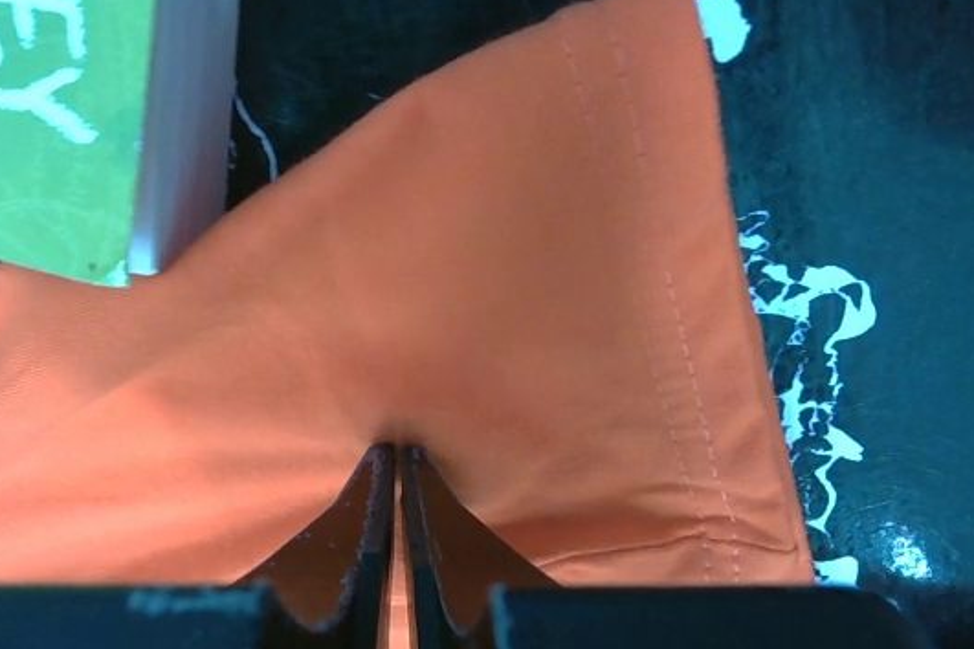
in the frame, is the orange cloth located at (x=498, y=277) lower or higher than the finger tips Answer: The orange cloth located at (x=498, y=277) is higher in the frame.
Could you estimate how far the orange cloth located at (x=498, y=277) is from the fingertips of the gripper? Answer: It measures 0.046 meters.
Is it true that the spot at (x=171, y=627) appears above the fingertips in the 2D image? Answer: No.
